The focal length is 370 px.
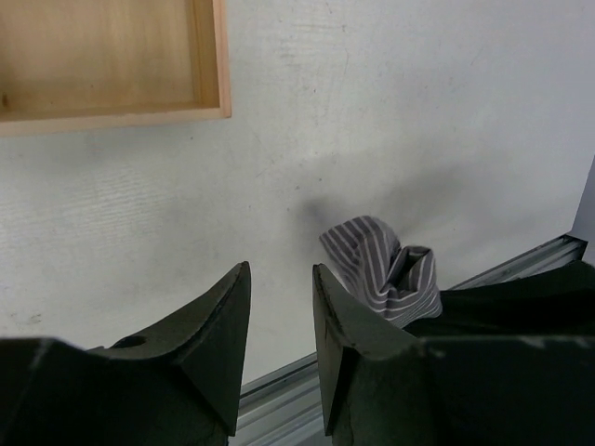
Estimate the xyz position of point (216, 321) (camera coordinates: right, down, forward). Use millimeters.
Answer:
(-19, 22, 86)

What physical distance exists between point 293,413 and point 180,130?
1.091 ft

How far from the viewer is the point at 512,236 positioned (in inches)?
22.09

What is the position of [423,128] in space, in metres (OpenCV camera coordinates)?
(0.131, -0.101, 0.373)

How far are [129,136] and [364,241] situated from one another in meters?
0.165

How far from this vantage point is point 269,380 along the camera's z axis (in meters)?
0.377

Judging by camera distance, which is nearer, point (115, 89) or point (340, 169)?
point (115, 89)

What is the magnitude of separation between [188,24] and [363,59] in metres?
0.150

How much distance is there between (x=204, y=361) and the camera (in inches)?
2.77

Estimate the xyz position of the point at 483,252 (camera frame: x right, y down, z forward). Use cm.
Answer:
(27.4, 3.6, 52.9)

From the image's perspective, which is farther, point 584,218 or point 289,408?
point 584,218

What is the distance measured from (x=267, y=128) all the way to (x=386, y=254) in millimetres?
130

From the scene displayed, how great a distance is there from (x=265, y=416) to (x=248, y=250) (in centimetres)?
20.2

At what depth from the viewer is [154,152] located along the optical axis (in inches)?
9.50

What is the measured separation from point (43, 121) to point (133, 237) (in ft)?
0.336

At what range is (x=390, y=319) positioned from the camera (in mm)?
232

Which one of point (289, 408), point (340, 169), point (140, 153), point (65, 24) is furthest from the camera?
point (289, 408)

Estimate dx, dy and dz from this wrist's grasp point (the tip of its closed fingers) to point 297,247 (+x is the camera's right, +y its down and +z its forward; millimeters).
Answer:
(7, 2, 186)

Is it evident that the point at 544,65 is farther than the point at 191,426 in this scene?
Yes

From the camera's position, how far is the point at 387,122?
34.4 centimetres

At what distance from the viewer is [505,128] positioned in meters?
0.452

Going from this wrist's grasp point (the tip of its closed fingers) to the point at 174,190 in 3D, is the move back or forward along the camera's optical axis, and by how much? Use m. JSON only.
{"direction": "forward", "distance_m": 0.107}

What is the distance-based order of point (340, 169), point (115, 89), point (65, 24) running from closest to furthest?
point (65, 24) < point (115, 89) < point (340, 169)

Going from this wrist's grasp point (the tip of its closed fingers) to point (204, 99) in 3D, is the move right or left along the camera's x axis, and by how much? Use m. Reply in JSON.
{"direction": "left", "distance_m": 0.053}

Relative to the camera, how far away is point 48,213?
0.220m

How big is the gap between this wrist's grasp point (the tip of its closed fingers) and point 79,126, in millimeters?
121

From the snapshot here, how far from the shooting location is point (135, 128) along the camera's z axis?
0.755 feet
